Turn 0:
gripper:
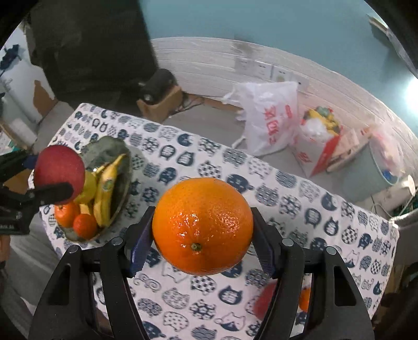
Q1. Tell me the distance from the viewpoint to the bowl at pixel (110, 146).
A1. 0.358 meters

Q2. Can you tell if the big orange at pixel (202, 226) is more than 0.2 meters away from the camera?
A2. No

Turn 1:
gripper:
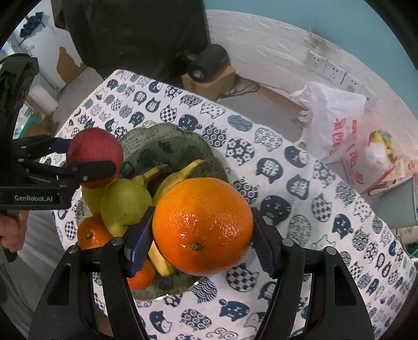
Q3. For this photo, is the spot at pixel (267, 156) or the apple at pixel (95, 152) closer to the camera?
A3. The apple at pixel (95, 152)

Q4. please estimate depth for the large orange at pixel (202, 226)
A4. 0.075 meters

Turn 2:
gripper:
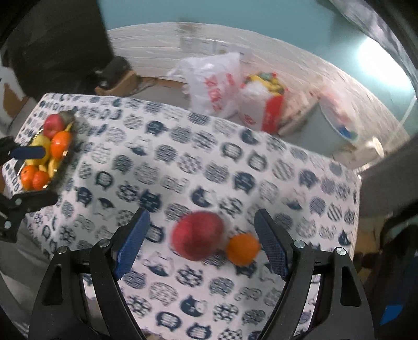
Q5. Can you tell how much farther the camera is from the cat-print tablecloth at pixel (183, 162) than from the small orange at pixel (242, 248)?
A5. 0.083 meters

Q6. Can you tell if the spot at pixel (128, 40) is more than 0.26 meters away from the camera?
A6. Yes

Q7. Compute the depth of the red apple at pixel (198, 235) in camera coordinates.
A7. 0.179 meters

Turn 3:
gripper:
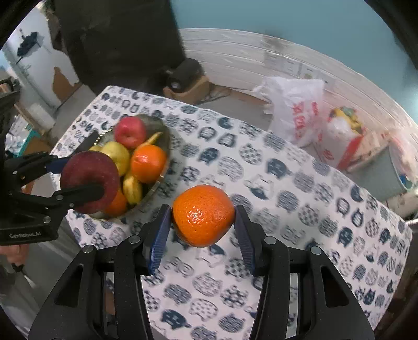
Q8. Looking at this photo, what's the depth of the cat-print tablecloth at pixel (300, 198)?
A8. 0.230 meters

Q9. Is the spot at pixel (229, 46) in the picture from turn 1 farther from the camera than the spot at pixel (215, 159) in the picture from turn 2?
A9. Yes

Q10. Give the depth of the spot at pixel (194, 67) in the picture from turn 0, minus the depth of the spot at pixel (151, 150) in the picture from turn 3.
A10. 0.474 meters

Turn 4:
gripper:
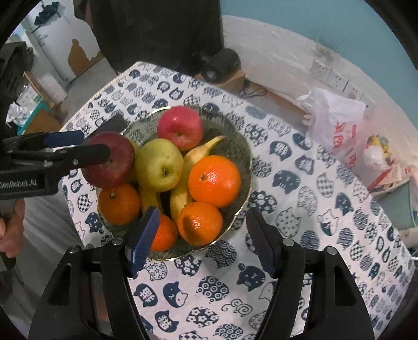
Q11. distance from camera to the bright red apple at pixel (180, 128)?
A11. 0.221 meters

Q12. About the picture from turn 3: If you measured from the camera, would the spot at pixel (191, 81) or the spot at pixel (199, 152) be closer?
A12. The spot at pixel (199, 152)

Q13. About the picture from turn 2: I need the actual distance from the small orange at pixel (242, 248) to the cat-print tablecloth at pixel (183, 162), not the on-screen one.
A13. 0.169 meters

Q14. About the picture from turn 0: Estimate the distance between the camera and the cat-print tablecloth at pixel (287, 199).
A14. 0.237 meters

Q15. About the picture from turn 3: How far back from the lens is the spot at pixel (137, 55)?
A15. 0.589 meters

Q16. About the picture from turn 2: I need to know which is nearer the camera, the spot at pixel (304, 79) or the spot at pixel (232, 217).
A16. The spot at pixel (232, 217)

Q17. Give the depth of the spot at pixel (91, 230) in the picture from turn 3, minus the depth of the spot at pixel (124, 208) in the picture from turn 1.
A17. 0.115 meters

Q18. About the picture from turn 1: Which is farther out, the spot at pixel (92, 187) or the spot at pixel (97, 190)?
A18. The spot at pixel (97, 190)

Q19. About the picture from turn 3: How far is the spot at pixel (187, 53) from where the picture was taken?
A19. 0.787 meters

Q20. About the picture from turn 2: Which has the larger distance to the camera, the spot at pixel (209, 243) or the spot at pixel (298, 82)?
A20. The spot at pixel (298, 82)

